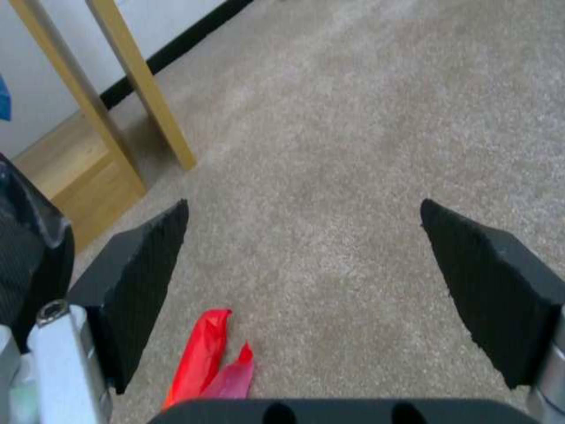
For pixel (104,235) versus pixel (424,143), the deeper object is pixel (104,235).
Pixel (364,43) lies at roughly 65.6 cm from the camera.
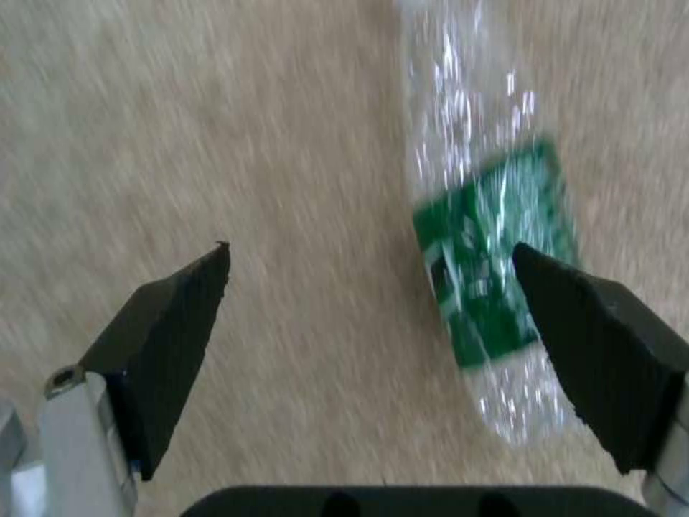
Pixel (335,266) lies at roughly 22.8 cm from the camera.
